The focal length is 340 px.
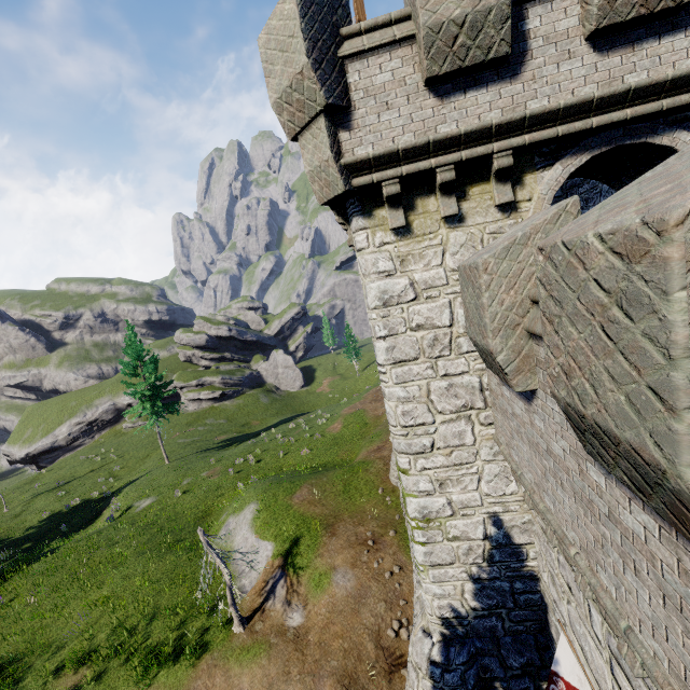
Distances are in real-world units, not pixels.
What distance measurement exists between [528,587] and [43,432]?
70894mm

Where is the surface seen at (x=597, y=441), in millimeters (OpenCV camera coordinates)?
(1782, 680, 2432)

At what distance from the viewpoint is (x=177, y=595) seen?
16.4m

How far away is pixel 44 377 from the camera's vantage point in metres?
69.0

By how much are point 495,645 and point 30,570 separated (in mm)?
26674

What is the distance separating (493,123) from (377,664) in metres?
15.4

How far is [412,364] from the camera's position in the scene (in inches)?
288

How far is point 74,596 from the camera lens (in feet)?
58.4

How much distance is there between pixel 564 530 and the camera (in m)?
4.48

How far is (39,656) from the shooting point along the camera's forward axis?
1513cm

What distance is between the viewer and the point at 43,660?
1489 centimetres

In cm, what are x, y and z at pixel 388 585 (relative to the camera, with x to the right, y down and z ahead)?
(167, 922, 1320)

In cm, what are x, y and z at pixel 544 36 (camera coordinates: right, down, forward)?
(325, -503, 561)

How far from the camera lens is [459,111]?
5953mm

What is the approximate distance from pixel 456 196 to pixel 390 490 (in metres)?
15.8

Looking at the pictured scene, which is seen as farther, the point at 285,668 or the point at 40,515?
the point at 40,515

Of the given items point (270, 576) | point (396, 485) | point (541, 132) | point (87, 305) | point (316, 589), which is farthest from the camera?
point (87, 305)

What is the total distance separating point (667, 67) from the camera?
5.49m

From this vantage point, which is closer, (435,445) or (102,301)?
(435,445)

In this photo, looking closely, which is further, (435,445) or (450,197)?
(435,445)

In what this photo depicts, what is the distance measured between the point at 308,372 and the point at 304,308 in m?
15.7

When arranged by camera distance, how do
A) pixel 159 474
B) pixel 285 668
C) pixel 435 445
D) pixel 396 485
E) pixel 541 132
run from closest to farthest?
pixel 541 132, pixel 435 445, pixel 285 668, pixel 396 485, pixel 159 474

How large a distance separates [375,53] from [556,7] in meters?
2.92
